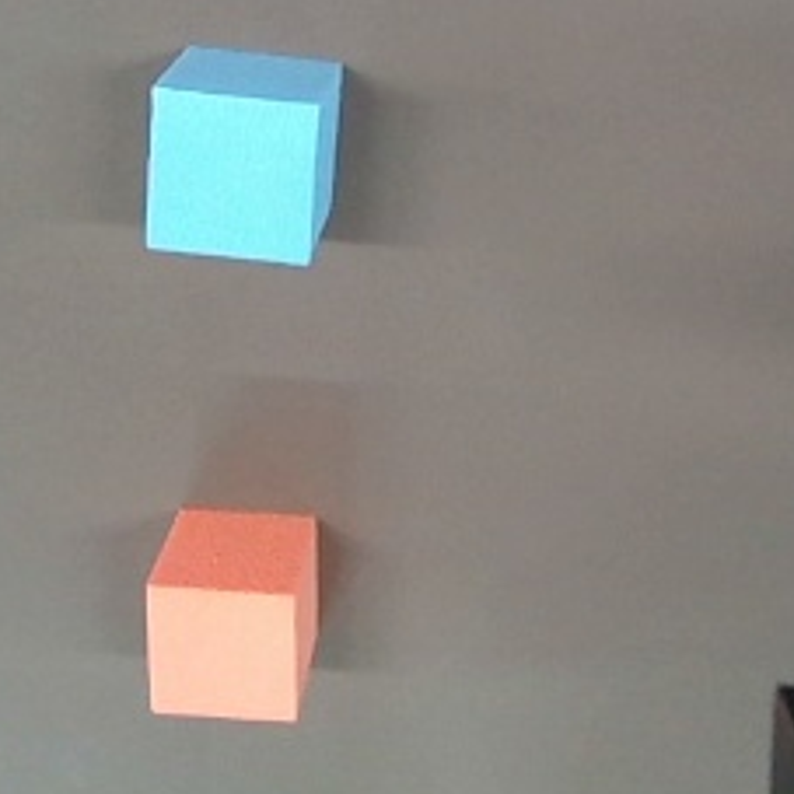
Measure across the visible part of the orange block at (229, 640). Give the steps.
Actual size ≈ 8.4 cm
Edge pixels: (224, 717), (238, 511)
Size in the image = sqrt((238 - 224)^2 + (717 - 511)^2) = 206 px
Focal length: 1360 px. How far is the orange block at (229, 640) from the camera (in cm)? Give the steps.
Depth = focal length * actual size / size in the image = 1360 * 8.4 / 206 = 55.5 cm
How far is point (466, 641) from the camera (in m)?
0.614
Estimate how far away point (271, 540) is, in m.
0.576
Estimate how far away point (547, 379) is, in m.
0.566
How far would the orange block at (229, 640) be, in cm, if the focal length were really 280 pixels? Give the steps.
Depth = focal length * actual size / size in the image = 280 * 8.4 / 206 = 11.4 cm
